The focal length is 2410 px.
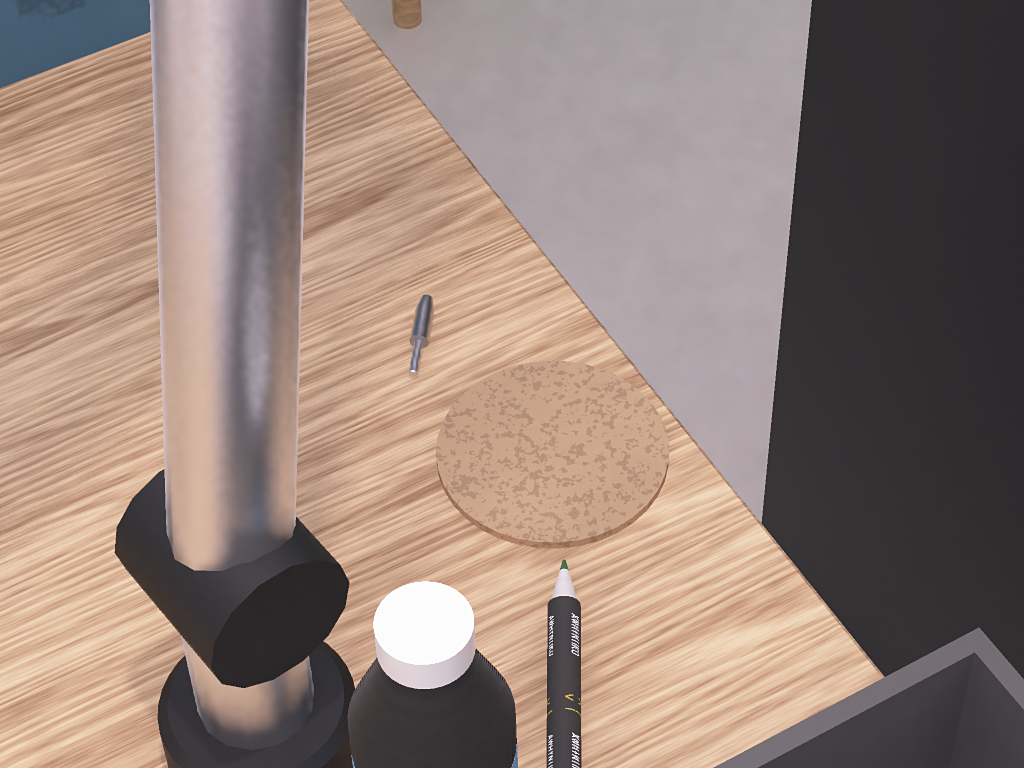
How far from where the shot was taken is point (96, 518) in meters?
0.954

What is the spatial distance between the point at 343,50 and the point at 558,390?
235 mm

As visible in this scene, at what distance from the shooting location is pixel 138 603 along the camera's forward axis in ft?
3.043

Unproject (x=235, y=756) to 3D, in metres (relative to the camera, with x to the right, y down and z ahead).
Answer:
(-0.096, 0.130, 0.841)

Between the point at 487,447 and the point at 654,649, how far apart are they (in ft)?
0.377

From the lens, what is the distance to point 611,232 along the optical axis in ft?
6.909

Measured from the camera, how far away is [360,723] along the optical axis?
2.442ft

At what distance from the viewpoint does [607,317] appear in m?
2.042

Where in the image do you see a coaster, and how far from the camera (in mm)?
(552,454), 966 mm

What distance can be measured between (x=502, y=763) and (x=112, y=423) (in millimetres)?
302

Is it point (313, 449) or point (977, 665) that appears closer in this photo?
point (977, 665)

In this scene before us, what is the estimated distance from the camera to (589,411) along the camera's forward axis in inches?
38.57

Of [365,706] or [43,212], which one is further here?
[43,212]

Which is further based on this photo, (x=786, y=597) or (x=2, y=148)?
(x=2, y=148)

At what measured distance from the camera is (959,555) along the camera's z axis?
1.525 metres

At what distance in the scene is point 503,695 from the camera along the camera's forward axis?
0.749 meters

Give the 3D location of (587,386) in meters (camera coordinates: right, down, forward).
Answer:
(0.031, 0.001, 0.988)

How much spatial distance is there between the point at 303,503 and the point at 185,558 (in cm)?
19.0
